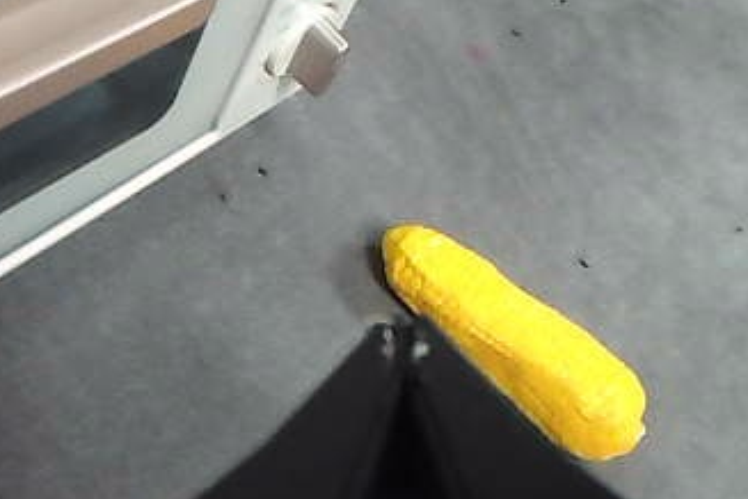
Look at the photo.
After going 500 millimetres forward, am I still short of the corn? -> no
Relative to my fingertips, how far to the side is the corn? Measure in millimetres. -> right 44 millimetres
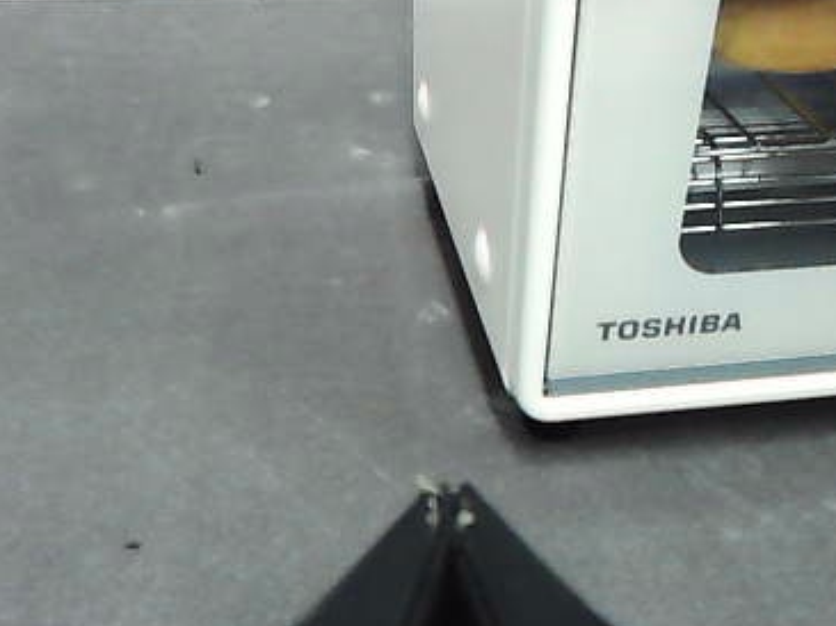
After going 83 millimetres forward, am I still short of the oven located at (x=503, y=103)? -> yes
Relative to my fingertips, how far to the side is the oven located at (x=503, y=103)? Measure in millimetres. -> right 13 millimetres
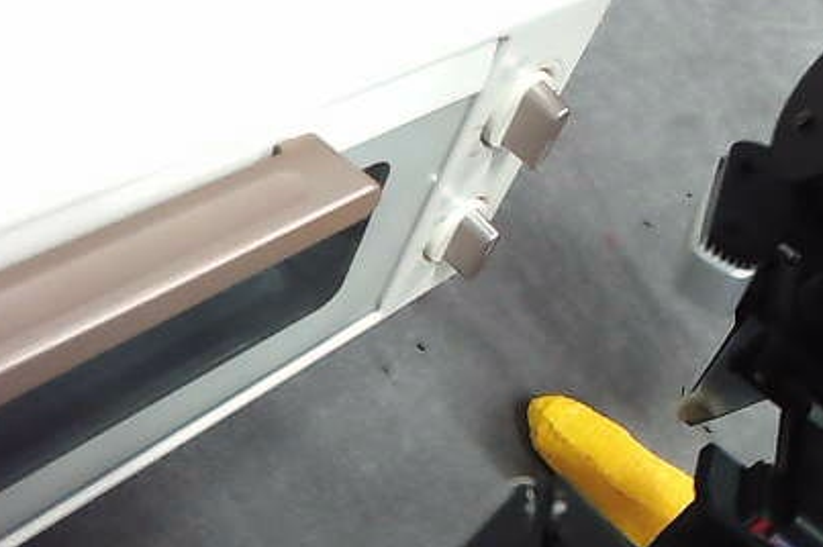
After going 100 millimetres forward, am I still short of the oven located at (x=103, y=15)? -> yes
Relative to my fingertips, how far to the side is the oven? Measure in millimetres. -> left 112 millimetres
